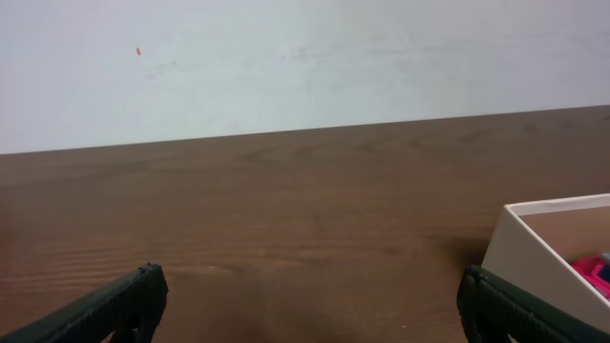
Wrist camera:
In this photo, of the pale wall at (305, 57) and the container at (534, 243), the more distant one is the pale wall.
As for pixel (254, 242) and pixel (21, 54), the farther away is pixel (21, 54).
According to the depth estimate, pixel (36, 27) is 18.7 inches from the camera.
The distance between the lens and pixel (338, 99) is 23.3 inches.
